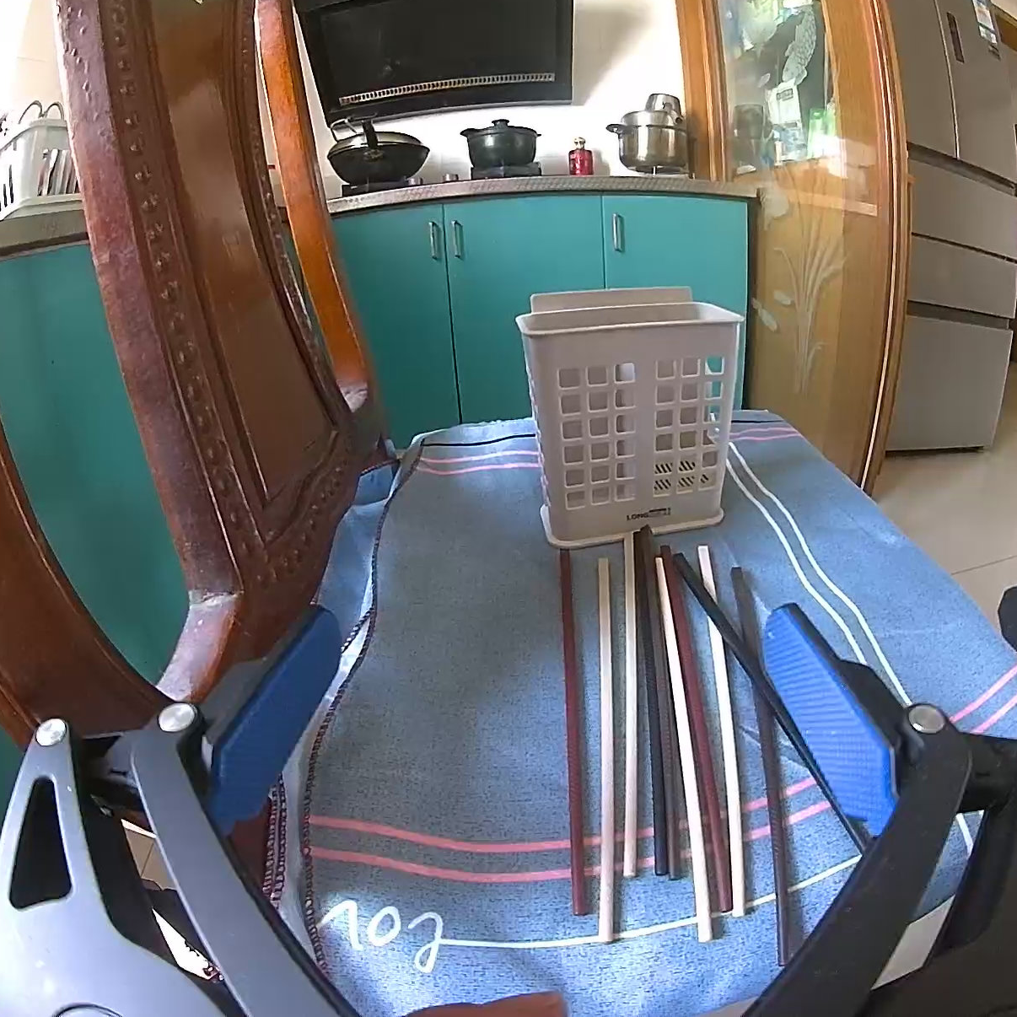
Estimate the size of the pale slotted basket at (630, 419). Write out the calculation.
True span ≈ 18.1 cm
Opposite edges: (625, 290), (656, 534)
Span in the image = √((656 - 625)² + (534 - 290)²) = 246 px
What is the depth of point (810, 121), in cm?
88.1
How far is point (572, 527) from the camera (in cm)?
35.1
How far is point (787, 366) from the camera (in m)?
1.21
